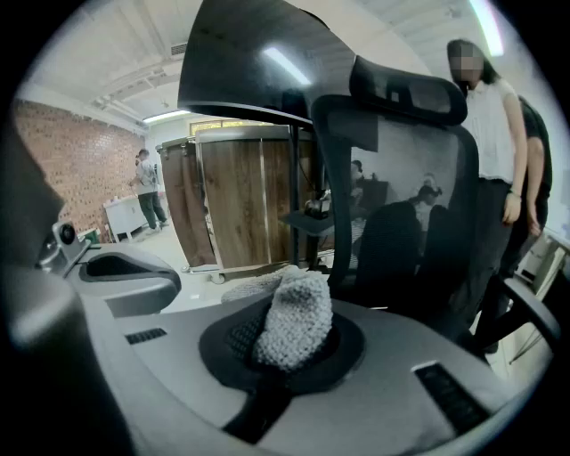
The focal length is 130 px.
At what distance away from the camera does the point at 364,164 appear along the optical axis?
23.0cm

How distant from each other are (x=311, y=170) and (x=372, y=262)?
66.0 cm

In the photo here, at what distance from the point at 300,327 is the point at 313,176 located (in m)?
0.815

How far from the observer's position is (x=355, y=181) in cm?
23.7

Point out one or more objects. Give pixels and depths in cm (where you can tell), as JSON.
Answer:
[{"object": "grey knitted cloth", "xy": [292, 318], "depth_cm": 7.2}, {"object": "black mesh office chair", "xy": [404, 222]}]

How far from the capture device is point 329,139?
0.238 metres

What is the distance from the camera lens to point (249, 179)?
0.749m

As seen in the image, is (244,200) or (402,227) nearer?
(402,227)

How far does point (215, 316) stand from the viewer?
0.060 m

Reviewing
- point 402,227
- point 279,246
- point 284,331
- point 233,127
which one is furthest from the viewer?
point 279,246

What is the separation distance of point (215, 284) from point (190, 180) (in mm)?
753

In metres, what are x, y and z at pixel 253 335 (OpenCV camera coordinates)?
(-0.021, 0.069, 0.071)

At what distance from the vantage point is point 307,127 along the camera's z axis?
1.464 feet

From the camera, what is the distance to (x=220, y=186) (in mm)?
724

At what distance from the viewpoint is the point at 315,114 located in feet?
0.778

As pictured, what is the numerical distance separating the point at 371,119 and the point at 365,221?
0.726ft

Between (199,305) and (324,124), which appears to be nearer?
(324,124)

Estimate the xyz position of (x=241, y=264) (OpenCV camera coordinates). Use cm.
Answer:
(-30.6, 25.8, 88.8)
